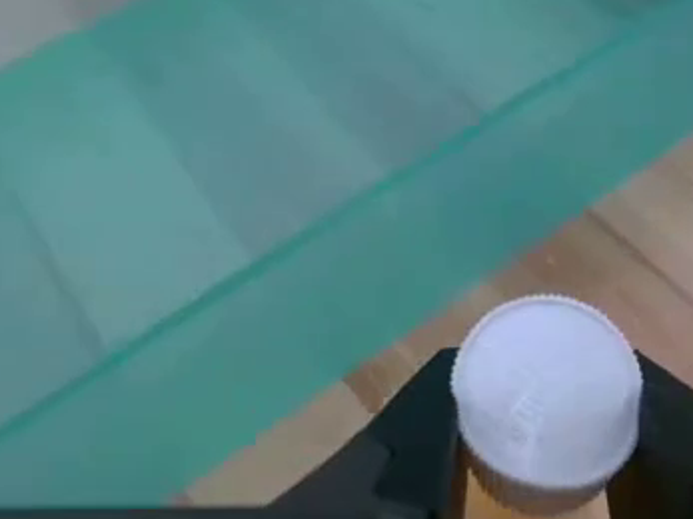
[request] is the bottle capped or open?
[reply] Capped
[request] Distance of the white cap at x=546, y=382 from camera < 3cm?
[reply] No
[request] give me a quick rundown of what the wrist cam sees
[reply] A bottle with a ribbed white cap is at the lower right, between dark gripper parts. Behind it is a translucent green sheet or panel running diagonally across a wood-look surface.
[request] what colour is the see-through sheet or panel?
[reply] Teal green
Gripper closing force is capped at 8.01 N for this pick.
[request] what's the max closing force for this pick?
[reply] The closing force is capped at 8.01 N.
